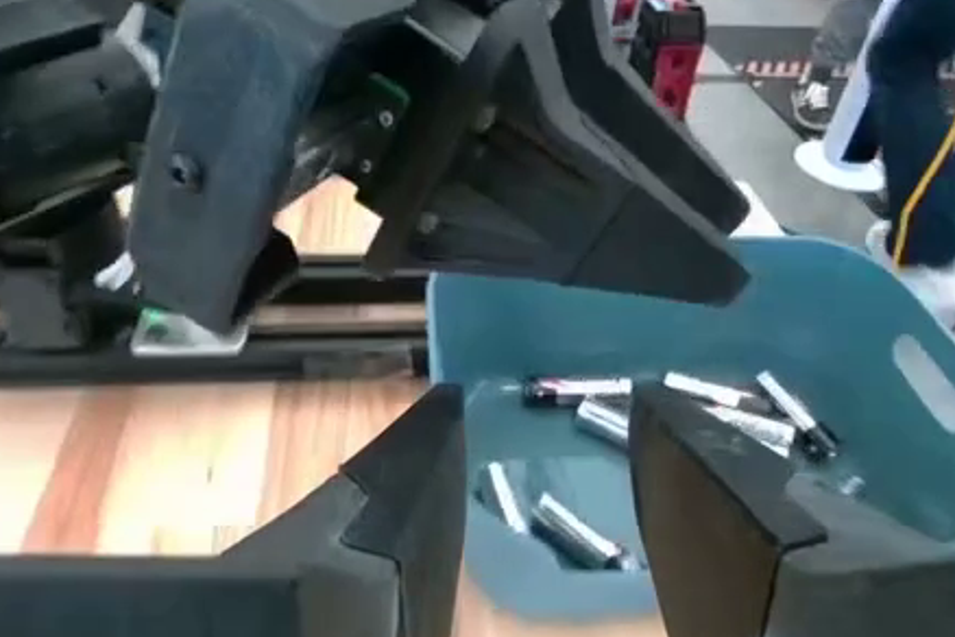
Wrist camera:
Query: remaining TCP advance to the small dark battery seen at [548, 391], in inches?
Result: about 7.8 in
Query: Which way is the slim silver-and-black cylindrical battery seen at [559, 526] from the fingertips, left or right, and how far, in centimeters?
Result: 2.3 cm to the right
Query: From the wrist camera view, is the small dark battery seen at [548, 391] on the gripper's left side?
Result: no
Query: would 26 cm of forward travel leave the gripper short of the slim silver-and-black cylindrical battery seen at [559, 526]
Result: no
